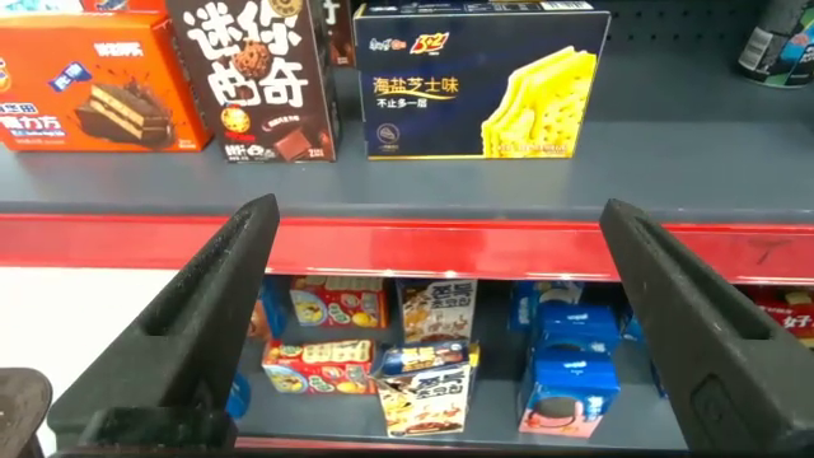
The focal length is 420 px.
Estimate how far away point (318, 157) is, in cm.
32.2
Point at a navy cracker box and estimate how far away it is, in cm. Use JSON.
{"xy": [477, 83], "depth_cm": 28.8}
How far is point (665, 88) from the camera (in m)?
0.422
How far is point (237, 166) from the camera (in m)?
0.325
